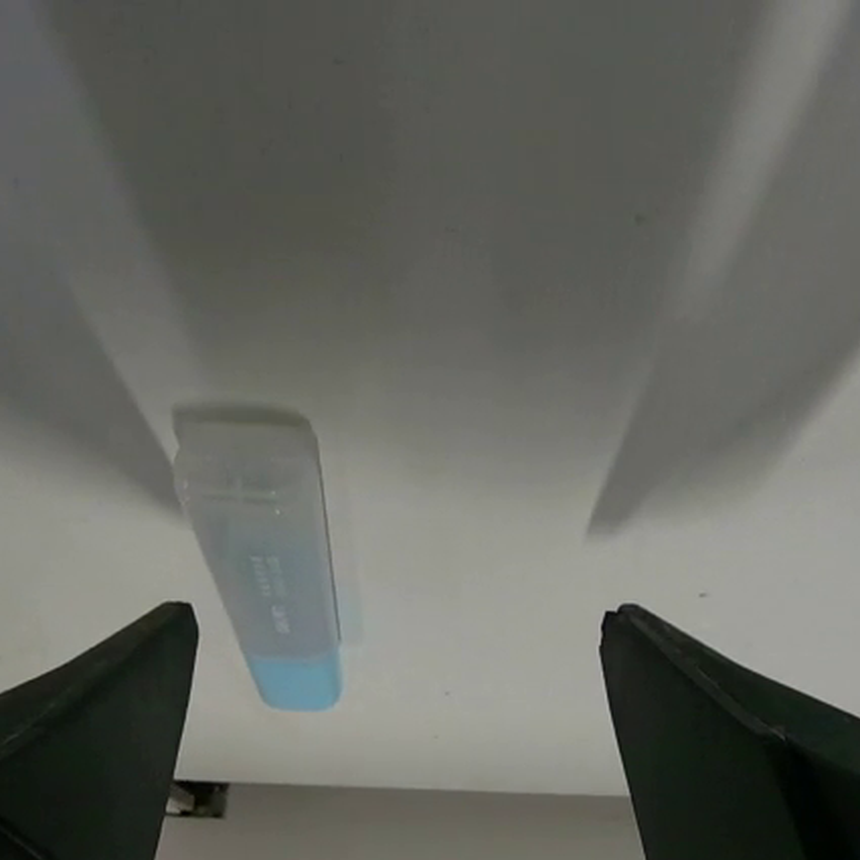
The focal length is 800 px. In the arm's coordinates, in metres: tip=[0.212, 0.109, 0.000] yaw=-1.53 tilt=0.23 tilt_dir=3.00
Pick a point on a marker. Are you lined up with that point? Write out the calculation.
Marker: pixel (268, 585)
Where the gripper would land: (400, 523)
Error right in the picture ≈ -0.025 m
Error up in the picture ≈ -0.007 m
Picture right, in the arm's axes = (cos(yaw), sin(yaw)) = (cos(-1.53), sin(-1.53)) = (0.041, -0.999)
Picture up, in the arm's axes = (-sin(yaw), cos(yaw)) = (0.999, 0.041)
Move = error right × picture right + error up × picture up = -0.025 × (0.041, -0.999) + (-0.007) × (0.999, 0.041) = (-0.008, 0.025) m
New position = tip + move = (0.212, 0.109) + (-0.008, 0.025) = (0.204, 0.134) m
Distance to move = √((-0.008)² + 0.025²) = 0.026 m
Lined up (within 0.02 m)? 0.026 ≥ 0.02, so no
